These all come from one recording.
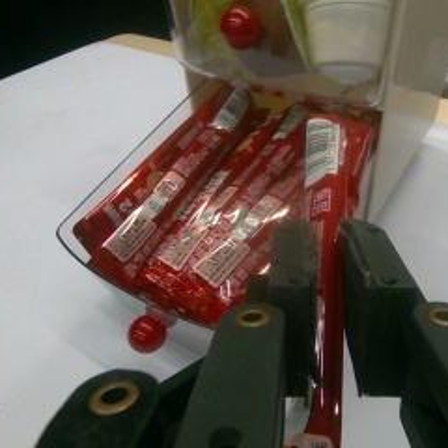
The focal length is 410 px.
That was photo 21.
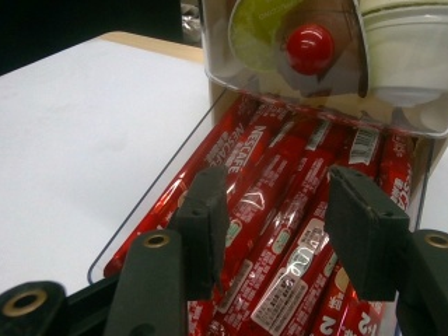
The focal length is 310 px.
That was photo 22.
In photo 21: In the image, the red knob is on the left.
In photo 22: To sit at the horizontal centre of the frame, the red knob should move left.
